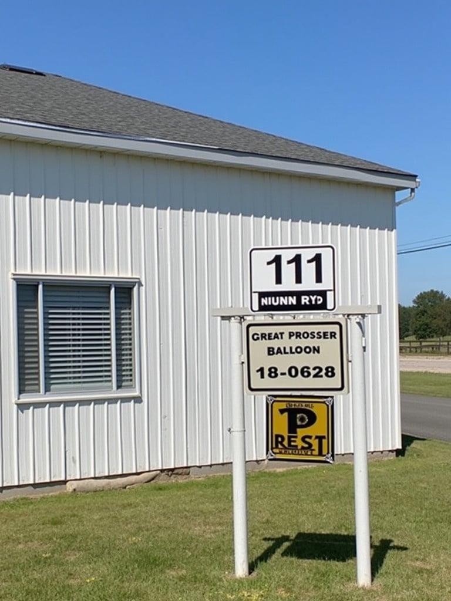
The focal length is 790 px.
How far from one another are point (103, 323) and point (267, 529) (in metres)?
3.61

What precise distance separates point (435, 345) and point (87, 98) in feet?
166

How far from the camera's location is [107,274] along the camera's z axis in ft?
32.0

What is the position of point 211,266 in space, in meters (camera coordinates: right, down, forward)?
(-0.19, -0.46, 10.60)

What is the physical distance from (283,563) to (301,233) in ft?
20.6

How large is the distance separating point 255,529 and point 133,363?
133 inches

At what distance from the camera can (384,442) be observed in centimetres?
1214

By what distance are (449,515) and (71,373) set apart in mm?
4543

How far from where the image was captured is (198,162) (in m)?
10.5

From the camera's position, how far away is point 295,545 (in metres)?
6.55

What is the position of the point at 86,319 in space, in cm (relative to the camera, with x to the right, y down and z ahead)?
(-168, 23, 956)

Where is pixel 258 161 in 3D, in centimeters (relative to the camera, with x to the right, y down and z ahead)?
(45, -190, 1077)

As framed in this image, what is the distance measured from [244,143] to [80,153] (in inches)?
113

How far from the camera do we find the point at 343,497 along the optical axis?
8.66 metres

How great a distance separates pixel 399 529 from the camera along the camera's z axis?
7.18 metres

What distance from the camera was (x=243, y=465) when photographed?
573 centimetres

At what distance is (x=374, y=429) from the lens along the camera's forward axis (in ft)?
39.6

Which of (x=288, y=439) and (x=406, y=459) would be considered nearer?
(x=288, y=439)

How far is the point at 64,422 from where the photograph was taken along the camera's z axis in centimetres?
933

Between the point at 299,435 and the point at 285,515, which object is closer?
the point at 299,435

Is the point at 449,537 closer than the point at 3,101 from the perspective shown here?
Yes

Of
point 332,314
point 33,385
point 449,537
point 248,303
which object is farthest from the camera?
point 248,303

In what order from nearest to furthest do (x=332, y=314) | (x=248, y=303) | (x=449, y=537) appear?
1. (x=332, y=314)
2. (x=449, y=537)
3. (x=248, y=303)
